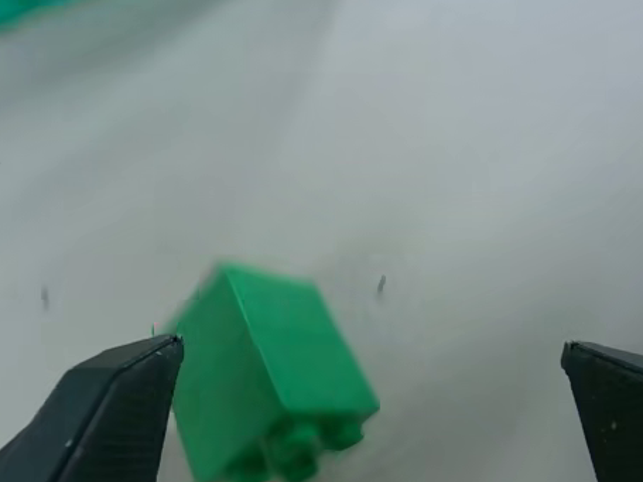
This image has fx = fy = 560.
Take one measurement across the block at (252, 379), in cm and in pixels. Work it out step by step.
Actual span ≈ 5.6 cm
Edges: (200, 284), (307, 478)
Span in pixels = √((307 - 200)² + (478 - 284)²) = 222 px
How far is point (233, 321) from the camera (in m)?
0.133
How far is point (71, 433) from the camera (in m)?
0.063
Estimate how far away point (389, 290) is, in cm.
16.1
